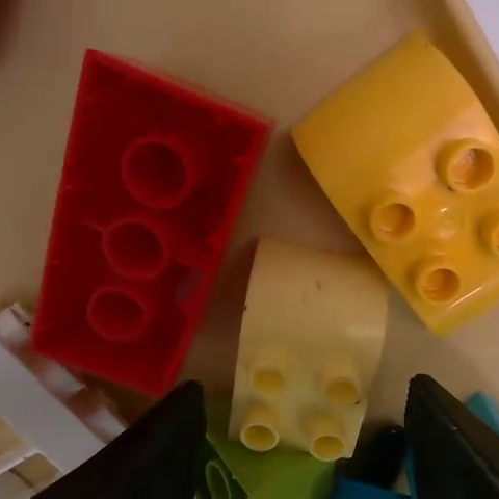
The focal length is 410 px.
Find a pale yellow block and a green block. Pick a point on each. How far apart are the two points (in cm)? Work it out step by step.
Pale yellow block: at (312, 296), depth ≈ 9.1 cm
Green block: at (277, 473), depth ≈ 10.0 cm
Gap in the image plane ≈ 4.6 cm
Depth gap = 10.0 − 9.1 = 0.9 cm
Distance = √(gap in the image plane² + depth gap²) = √(4.6² + 0.9²) = 4.7 cm
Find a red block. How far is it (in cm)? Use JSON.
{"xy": [208, 146], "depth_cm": 7.7}
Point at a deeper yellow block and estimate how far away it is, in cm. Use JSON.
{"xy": [431, 177], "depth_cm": 7.5}
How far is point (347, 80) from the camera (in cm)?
8.8
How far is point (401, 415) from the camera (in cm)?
12.3
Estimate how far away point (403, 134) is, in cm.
7.4
